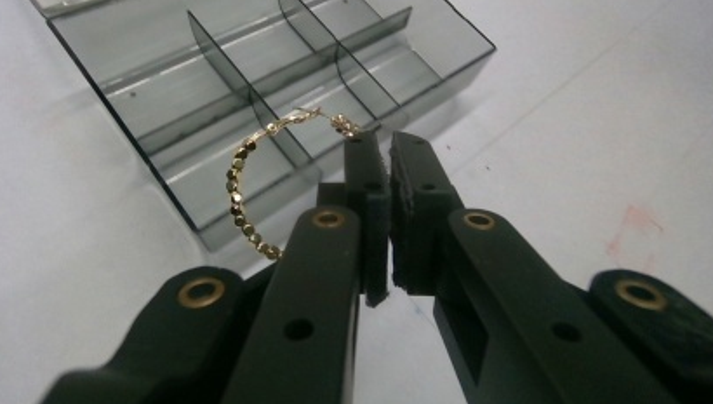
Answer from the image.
Prompt: Point (228, 225) nearer to the lens than point (569, 53)? Write 1 for yes and 0 for no.
Response: 1

Prompt: what is distance of point (124, 258) to the camera
Give it in cm.
Response: Its depth is about 17.1 centimeters.

Prompt: Which has the larger depth value, point (442, 251) or point (680, 197)?
Response: Point (680, 197).

Prompt: What is the direct line distance between point (124, 258) and point (569, 53), in cm?
Response: About 32.1 centimeters, straight-line.

Prompt: Tell me the distance from the viewpoint to point (152, 74). Give it in cm.
Response: Around 20.9 centimeters.

